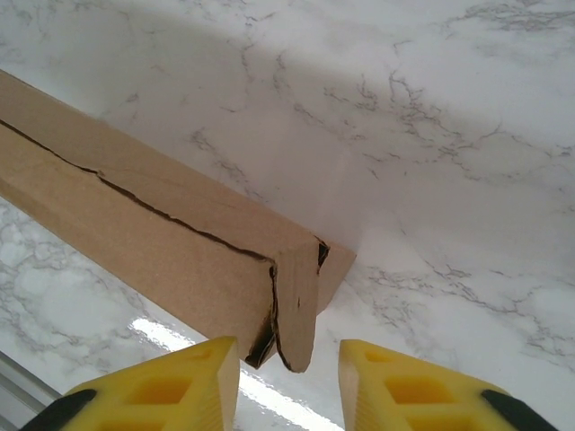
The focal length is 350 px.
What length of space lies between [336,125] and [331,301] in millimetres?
145

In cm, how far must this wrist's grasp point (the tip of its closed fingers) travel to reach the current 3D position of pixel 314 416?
20.6

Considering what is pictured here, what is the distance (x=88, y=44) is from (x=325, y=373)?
40.0 centimetres

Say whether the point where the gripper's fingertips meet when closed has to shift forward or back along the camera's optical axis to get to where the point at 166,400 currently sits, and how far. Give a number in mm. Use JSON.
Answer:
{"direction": "back", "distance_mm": 21}

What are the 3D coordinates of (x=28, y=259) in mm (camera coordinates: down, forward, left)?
(41, 344, 255)

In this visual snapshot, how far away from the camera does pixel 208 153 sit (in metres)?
0.319

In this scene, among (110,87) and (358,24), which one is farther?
(110,87)

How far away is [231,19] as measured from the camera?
1.107ft

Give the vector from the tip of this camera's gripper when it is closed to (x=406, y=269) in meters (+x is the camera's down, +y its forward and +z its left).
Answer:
(0.003, 0.173, -0.089)

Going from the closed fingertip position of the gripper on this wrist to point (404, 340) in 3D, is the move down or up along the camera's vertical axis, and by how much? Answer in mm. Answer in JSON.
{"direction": "down", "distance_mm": 54}

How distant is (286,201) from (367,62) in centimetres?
13.8

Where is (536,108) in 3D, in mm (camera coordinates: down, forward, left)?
(-83, 264, -188)

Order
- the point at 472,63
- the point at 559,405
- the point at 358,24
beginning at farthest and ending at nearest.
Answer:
the point at 358,24, the point at 472,63, the point at 559,405

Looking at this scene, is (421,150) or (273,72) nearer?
(421,150)

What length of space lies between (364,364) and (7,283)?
1.311ft

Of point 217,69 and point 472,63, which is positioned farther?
point 217,69

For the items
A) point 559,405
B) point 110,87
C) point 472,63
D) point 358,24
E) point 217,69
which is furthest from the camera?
point 110,87

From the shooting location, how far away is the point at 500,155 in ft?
0.869

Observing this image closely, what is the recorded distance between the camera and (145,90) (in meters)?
0.346

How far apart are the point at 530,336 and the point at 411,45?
241mm

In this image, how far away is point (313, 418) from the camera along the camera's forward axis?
10.39 inches

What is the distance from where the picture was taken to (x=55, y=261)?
1.105 feet

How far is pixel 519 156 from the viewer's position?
262 mm

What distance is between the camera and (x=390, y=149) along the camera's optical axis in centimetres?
28.4

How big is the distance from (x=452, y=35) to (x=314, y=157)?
151 millimetres

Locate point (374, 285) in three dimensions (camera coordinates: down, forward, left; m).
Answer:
(0.051, 0.270, -0.066)

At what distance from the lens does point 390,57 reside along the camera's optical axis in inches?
11.66
